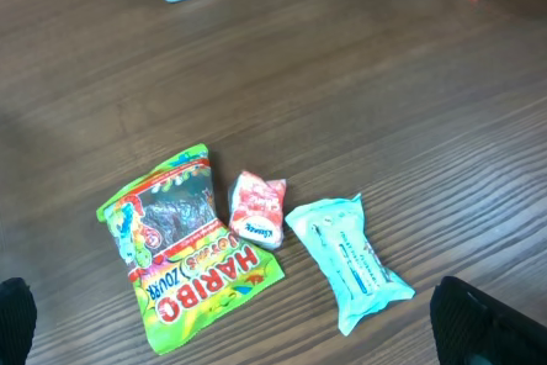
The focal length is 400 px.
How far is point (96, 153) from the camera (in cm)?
47.5
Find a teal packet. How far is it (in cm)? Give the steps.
Position in the image: (325, 222)
Endpoints: (315, 202), (377, 310)
Apparent span = √((377 - 315)² + (310 - 202)²) = 125 px
True span ≈ 11.6 cm
Depth = focal length · true span / apparent span = 400 · 11.6 / 125 = 37.1 cm
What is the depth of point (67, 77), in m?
0.52
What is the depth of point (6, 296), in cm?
8.5
